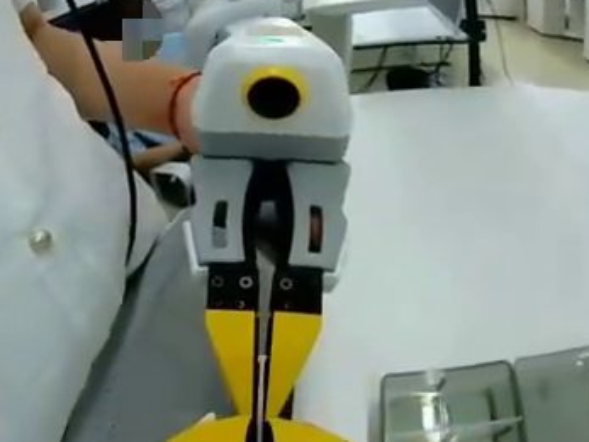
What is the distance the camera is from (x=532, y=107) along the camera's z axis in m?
0.608

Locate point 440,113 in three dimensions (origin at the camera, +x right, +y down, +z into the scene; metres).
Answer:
(0.283, -0.212, 0.635)

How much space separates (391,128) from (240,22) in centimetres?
51.3

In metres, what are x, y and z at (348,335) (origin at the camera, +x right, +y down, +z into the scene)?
(0.056, 0.114, 0.348)

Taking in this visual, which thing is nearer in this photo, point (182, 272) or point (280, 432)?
point (280, 432)

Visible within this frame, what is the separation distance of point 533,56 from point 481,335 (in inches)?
142.87

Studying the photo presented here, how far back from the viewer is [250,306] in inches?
5.74

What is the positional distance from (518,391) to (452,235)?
222 millimetres

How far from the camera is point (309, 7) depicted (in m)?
1.838

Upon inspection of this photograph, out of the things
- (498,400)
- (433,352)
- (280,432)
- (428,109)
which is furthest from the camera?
(428,109)

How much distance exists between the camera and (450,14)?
2.335 ft

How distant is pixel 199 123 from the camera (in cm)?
16.3

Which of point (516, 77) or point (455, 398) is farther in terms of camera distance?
point (516, 77)

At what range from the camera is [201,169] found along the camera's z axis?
177 millimetres

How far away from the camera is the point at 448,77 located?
208.8 centimetres

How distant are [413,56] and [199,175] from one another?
8.280 feet

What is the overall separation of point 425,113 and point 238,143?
57.6 centimetres

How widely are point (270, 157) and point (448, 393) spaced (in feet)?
0.852

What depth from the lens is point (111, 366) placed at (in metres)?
0.217

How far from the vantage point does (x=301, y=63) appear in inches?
5.41

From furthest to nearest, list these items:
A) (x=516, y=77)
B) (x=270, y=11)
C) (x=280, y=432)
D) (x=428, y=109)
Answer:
(x=516, y=77)
(x=428, y=109)
(x=270, y=11)
(x=280, y=432)

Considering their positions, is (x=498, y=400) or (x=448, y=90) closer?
(x=498, y=400)

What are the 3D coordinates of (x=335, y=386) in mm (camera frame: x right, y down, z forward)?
(41, 153, 310)
